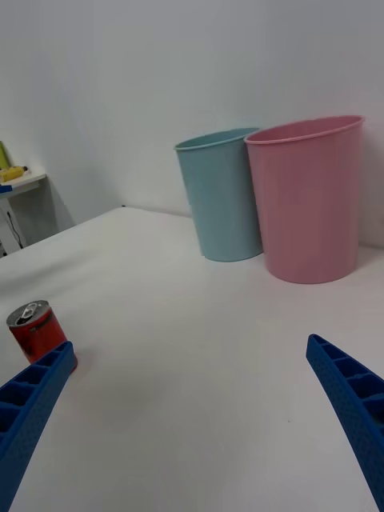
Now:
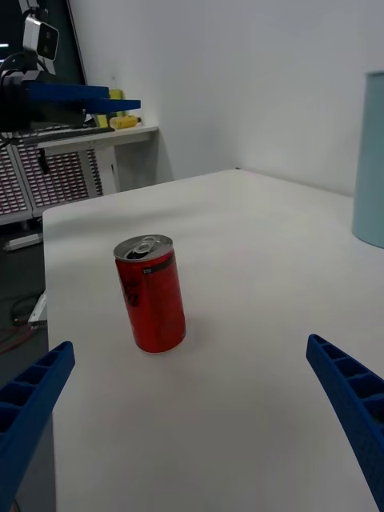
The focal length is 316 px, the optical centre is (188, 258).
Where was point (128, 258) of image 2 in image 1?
[17, 323]
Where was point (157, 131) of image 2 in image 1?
[45, 178]
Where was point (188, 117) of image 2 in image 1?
[71, 164]
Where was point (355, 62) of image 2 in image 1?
[182, 123]
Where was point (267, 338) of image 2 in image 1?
[135, 350]
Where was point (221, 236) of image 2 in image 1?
[106, 277]
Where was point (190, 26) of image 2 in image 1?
[53, 88]
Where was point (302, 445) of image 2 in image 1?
[150, 411]
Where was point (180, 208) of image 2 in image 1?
[73, 257]
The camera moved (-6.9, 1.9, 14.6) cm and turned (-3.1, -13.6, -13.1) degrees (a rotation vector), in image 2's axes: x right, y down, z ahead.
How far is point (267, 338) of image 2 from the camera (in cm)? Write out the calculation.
Same point in image 1: (135, 350)
Lens distortion: small
With the camera's turn undone = (135, 350) rotated by (3.1, 13.6, 13.1) degrees = (193, 325)
Shift in x = 193 - 267 = -74 px
Pixels from centre = 193 - 188 = 5 px
Depth = (focal length · move right - pixels from centre · move ahead) / shift = (316 · (-6.9) - 5 · 14.6) / (-74) = (-2180.4 - 73) / (-74) = -2253.4 / (-74) = 30.5 cm
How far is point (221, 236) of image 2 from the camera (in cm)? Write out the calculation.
Same point in image 1: (106, 277)
Lens distortion: small
With the camera's turn undone = (106, 277) rotated by (3.1, 13.6, 13.1) degrees = (182, 250)
Shift in x = 182 - 221 = -39 px
Pixels from centre = 182 - 188 = -6 px
Depth = (focal length · move right - pixels from centre · move ahead) / shift = (316 · (-6.9) - (-6) · 14.6) / (-39) = (-2180.4 - (-87.6)) / (-39) = -2092.8 / (-39) = 53.7 cm
